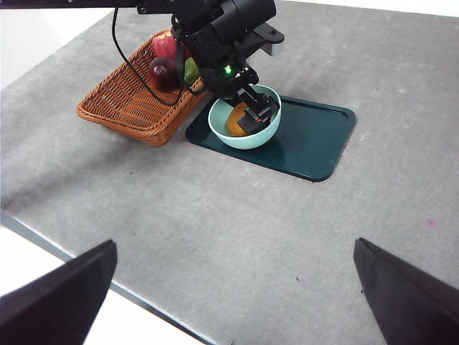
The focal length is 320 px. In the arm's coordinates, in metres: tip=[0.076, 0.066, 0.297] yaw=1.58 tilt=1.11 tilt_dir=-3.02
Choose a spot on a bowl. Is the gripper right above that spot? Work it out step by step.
Bowl: at (267, 132)
Where the gripper would land: below the image
Error right in the image ≈ 0.003 m
Error up in the image ≈ 0.310 m
Image right, in the arm's axes = (cos(yaw), sin(yaw)) = (cos(1.58), sin(1.58)) = (-0.009, 1.000)
Image up, in the arm's axes = (-sin(yaw), cos(yaw)) = (-1.000, -0.009)
Move = error right × image right + error up × image up = 0.003 × (-0.009, 1.000) + 0.310 × (-1.000, -0.009) = (-0.310, 0.000) m
Target = tip + move = (0.076, 0.066) + (-0.310, 0.000) = (-0.234, 0.066) m
Length of the move = √((-0.310)² + 0.000²) = 0.310 m
Lined up (within 0.02 m)? 0.310 ≥ 0.02, so no
